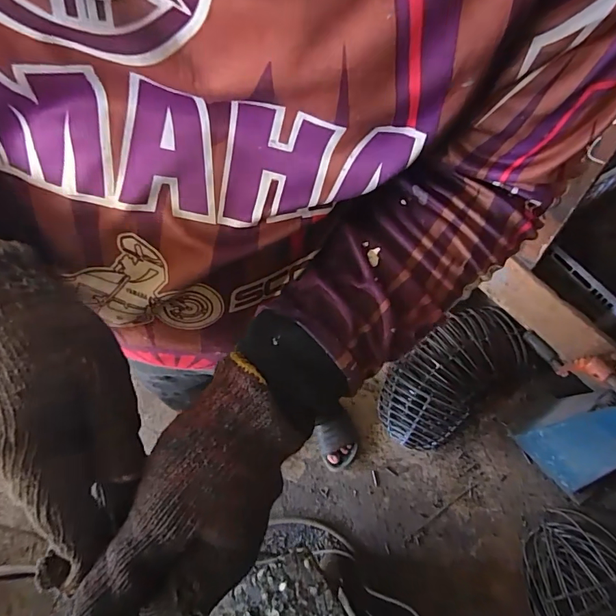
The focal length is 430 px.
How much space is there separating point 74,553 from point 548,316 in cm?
108.9

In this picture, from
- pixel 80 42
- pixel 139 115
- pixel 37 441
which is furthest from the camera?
pixel 139 115

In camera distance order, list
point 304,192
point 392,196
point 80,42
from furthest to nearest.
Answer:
point 392,196 → point 304,192 → point 80,42

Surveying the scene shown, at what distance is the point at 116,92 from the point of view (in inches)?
7.90

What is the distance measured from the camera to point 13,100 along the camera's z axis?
197 mm

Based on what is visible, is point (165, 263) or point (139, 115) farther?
point (165, 263)

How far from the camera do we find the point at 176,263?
9.65 inches

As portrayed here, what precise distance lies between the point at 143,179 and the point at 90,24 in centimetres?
7.7

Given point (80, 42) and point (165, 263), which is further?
point (165, 263)

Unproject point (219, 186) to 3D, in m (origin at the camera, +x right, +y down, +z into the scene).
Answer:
(-0.046, -0.063, 0.233)

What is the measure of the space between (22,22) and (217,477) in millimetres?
188

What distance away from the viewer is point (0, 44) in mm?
162

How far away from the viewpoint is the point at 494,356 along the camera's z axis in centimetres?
108.0

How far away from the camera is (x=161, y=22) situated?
0.161 metres

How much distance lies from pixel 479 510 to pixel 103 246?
3.573 ft

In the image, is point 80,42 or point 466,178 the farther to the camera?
point 466,178

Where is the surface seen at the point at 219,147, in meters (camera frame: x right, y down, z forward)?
(-0.044, -0.080, 0.223)

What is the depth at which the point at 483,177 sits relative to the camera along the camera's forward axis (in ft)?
0.775

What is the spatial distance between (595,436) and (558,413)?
242mm

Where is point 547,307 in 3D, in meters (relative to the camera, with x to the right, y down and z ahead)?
(0.577, 0.001, 1.025)

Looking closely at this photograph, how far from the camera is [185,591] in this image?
19.6 cm

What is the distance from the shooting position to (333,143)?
0.216 metres

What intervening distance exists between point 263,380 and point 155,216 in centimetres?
10.4
